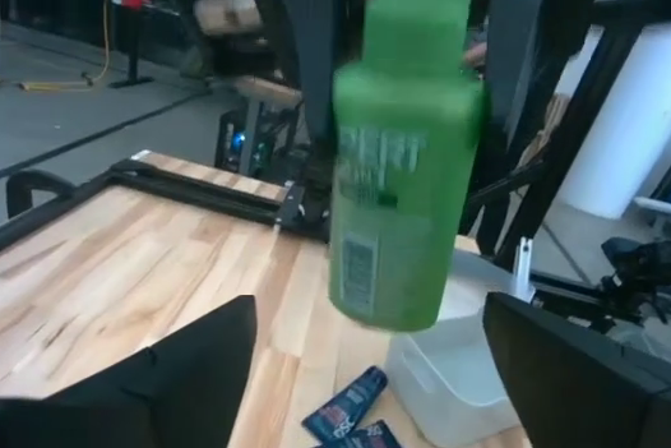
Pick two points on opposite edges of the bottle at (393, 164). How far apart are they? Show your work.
True size: about 3.4 cm
Opposite edges: (335, 163), (472, 166)
Apparent size = sqrt((472 - 335)^2 + (166 - 163)^2) = 137 px
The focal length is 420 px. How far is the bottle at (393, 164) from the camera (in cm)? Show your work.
Depth = focal length * true size / apparent size = 420 * 3.4 / 137 = 10.4 cm
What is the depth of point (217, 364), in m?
0.08
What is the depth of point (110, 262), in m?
0.55
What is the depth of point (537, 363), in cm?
8.3
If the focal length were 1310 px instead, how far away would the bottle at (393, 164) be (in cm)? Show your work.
Depth = focal length * true size / apparent size = 1310 * 3.4 / 137 = 32.5 cm
